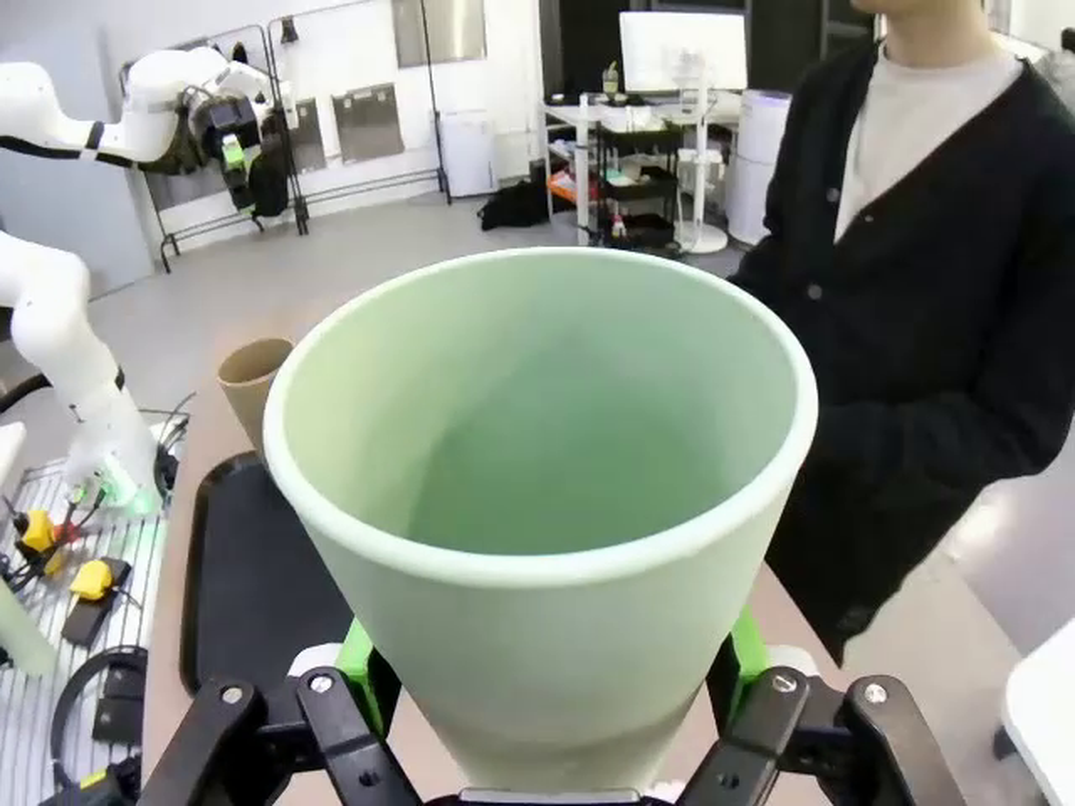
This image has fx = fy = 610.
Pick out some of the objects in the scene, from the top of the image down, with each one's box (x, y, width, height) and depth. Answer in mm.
- metal clothes rack: [267, 0, 185, 235], 3886 mm
- white computer monitor: [620, 12, 127, 80], 2542 mm
- metal clothes rack: [119, 25, 190, 249], 3545 mm
- white cylindrical bin: [726, 91, 65, 154], 2577 mm
- white cabinet: [440, 111, 57, 85], 3768 mm
- black bag: [247, 118, 42, 99], 3426 mm
- black tray: [601, 166, 78, 36], 2771 mm
- black bag: [477, 181, 71, 51], 3404 mm
- black tray: [600, 213, 75, 36], 2976 mm
- brown paper cup: [217, 338, 77, 119], 593 mm
- black tray: [180, 453, 173, 271], 536 mm

